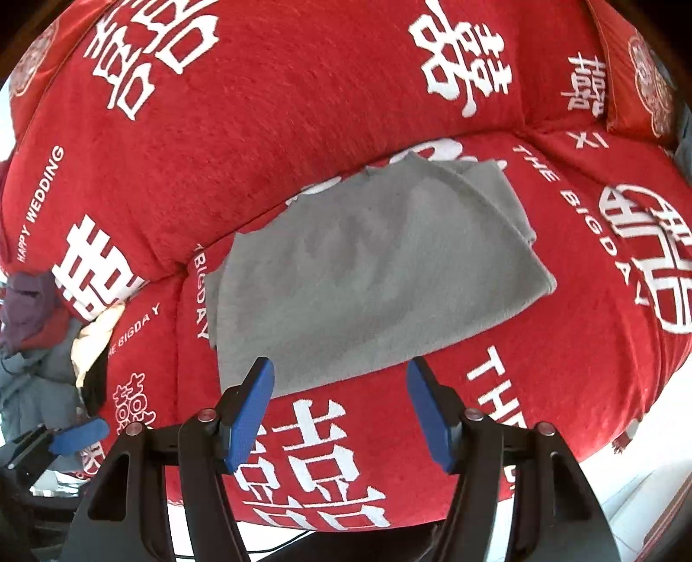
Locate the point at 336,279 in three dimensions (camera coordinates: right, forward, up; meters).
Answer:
(-0.004, 0.311, 0.018)

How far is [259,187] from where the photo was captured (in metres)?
0.389

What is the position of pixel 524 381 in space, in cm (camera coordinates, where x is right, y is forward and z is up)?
(19.2, 21.7, -8.9)

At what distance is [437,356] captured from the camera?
261 millimetres

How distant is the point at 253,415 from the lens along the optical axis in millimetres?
89

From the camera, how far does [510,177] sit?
31.0 cm

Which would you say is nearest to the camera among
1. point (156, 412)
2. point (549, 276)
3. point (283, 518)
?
point (549, 276)

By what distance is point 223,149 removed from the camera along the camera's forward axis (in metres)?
0.320

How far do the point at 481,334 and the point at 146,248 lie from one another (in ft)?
1.965

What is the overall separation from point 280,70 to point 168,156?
0.212 metres

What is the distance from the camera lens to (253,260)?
39.3 cm

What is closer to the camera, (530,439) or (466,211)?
(530,439)

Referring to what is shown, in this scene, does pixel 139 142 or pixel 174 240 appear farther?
pixel 174 240

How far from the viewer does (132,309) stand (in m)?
0.543

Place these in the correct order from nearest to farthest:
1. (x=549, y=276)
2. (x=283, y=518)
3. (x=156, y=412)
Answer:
(x=549, y=276)
(x=283, y=518)
(x=156, y=412)

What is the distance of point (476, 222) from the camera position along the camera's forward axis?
0.275m

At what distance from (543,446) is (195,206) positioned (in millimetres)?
491

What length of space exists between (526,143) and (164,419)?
859mm

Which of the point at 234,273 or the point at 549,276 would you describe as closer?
the point at 549,276

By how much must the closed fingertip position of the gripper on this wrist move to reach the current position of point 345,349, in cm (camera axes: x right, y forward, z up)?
(0.5, 15.1, -2.2)

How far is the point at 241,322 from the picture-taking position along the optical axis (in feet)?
1.142

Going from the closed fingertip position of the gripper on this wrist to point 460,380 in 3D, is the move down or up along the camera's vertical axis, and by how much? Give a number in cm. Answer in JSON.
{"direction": "down", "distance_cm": 5.1}

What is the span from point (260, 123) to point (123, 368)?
61.7cm

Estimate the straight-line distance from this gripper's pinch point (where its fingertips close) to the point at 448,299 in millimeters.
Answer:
174

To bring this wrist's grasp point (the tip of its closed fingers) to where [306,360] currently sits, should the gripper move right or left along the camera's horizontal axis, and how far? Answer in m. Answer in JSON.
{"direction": "left", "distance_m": 0.038}

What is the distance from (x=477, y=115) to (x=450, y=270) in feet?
0.955

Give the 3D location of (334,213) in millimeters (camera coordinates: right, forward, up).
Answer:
(-7, 373, 118)
